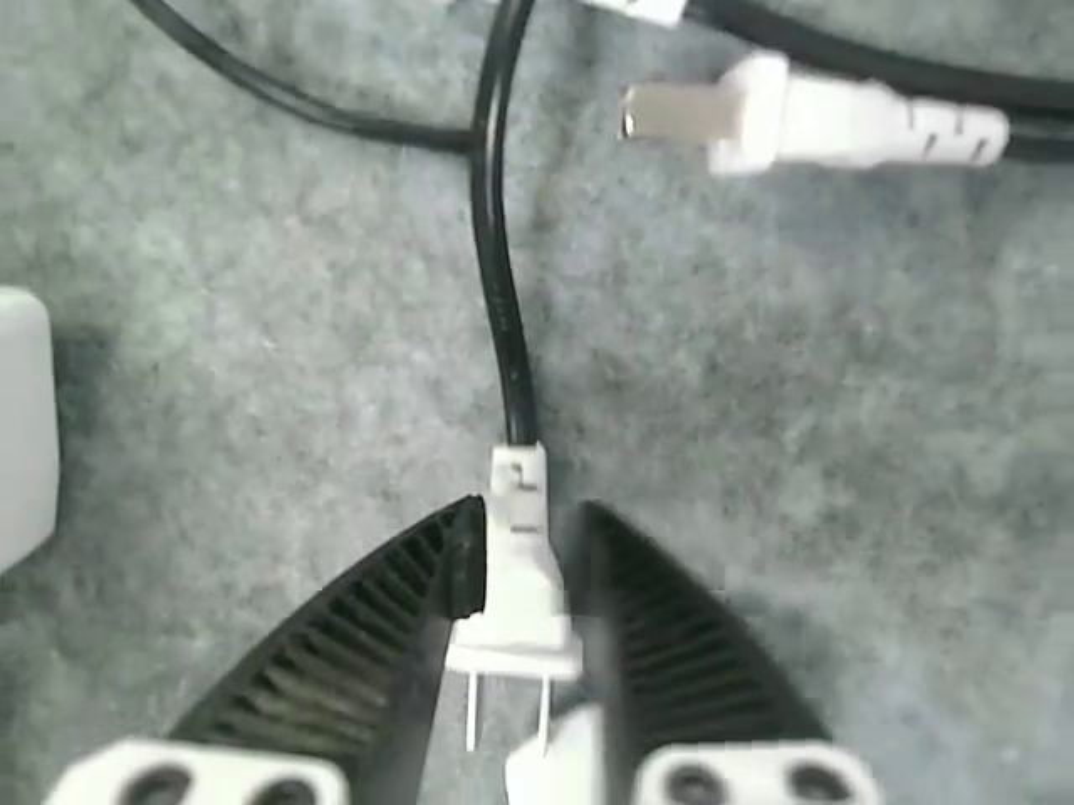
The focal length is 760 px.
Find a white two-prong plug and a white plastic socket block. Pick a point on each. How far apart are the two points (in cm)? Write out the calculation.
White two-prong plug: at (524, 638), depth ≈ 14.1 cm
White plastic socket block: at (31, 503), depth ≈ 15.0 cm
Offset in the image plane ≈ 9.9 cm
Depth offset = 15.0 − 14.1 = 0.9 cm
Total distance = √(offset in the image plane² + depth offset²) = √(9.9² + 0.9²) = 9.9 cm
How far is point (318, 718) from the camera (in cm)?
8.4
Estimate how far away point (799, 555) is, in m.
0.143
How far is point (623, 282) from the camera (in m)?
0.138
